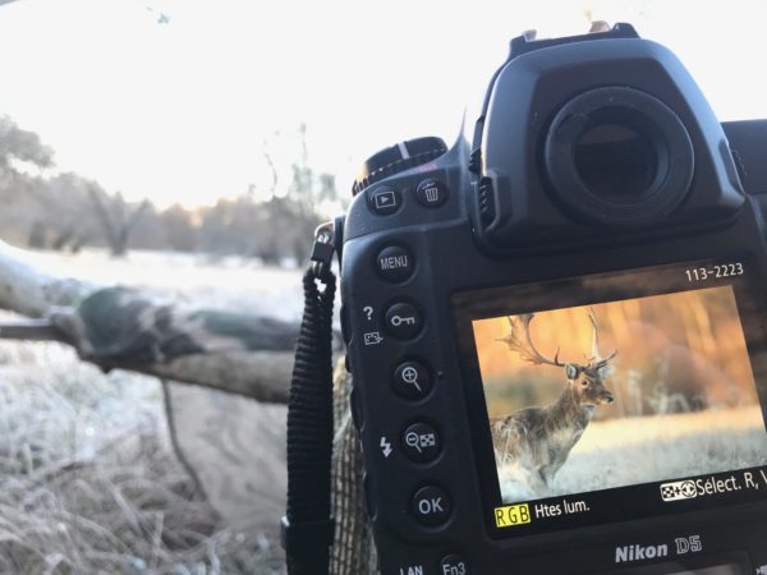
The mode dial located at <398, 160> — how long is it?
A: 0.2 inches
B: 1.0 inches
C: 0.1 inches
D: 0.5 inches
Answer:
B
